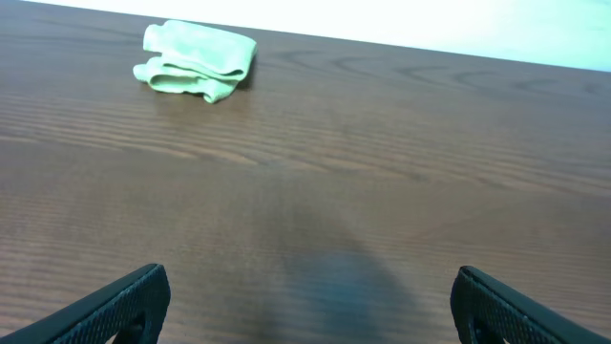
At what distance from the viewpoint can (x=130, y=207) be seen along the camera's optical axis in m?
0.267

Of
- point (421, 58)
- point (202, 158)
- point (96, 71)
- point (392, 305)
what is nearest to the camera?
point (392, 305)

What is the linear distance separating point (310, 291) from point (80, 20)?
58.7 centimetres

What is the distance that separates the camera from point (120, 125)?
34.0 cm

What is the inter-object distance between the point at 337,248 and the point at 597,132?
0.440 meters

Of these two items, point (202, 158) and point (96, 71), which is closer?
point (202, 158)

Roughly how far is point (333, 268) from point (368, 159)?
14.1 cm

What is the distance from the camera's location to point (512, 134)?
410mm

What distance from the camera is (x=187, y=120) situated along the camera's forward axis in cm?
35.7

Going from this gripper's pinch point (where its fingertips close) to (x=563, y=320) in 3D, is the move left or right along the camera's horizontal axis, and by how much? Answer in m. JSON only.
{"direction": "right", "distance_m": 0.053}

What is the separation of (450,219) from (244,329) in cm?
20.7

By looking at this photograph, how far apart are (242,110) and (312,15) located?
0.291 meters

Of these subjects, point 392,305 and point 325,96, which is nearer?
point 392,305

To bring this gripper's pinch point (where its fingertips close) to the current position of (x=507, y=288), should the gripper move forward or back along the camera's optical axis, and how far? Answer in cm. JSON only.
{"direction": "back", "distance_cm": 1.8}

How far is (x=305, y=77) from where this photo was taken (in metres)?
0.455

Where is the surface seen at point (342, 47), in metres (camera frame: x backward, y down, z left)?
(-0.545, -0.221, -0.060)

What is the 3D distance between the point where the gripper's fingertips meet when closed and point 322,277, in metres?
0.154

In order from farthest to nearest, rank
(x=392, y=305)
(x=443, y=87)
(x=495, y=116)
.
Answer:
(x=443, y=87) → (x=495, y=116) → (x=392, y=305)

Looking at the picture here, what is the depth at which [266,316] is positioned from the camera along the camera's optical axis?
0.709ft

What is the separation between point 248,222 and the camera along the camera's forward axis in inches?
10.62

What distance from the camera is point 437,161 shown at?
1.161 feet

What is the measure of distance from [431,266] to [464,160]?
0.160 meters

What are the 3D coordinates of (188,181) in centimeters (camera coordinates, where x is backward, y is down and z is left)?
(-29.5, 0.8, 11.4)

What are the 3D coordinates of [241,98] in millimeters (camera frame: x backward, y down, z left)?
(-400, -95, 86)

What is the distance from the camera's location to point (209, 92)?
37.2 cm

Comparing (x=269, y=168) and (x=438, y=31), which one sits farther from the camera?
(x=438, y=31)

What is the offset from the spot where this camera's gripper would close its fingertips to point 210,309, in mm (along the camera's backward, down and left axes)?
(-121, 62, 67)
